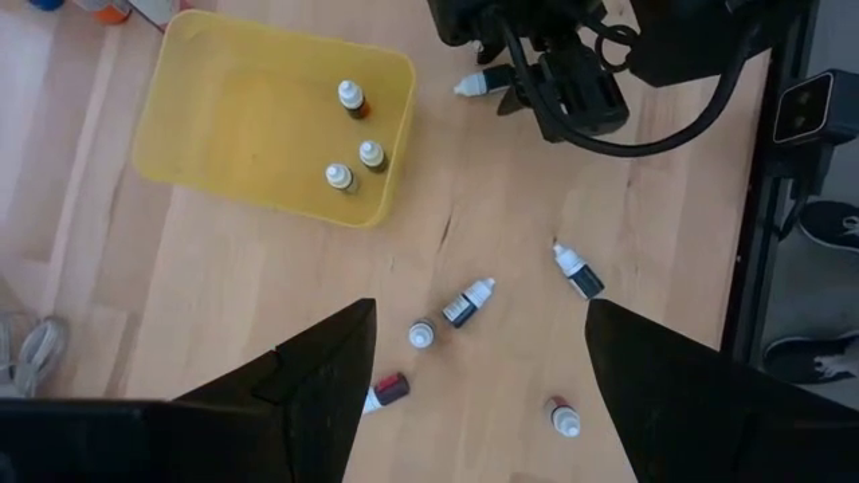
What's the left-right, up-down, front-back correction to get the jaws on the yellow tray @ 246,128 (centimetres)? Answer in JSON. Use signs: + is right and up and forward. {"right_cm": -17.3, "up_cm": 2.4, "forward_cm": 29.0}
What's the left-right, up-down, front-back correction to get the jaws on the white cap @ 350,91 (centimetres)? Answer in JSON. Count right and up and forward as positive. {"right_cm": -7.3, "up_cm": 5.3, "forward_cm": 25.0}
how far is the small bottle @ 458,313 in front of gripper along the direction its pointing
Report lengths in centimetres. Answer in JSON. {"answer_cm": 20.2}
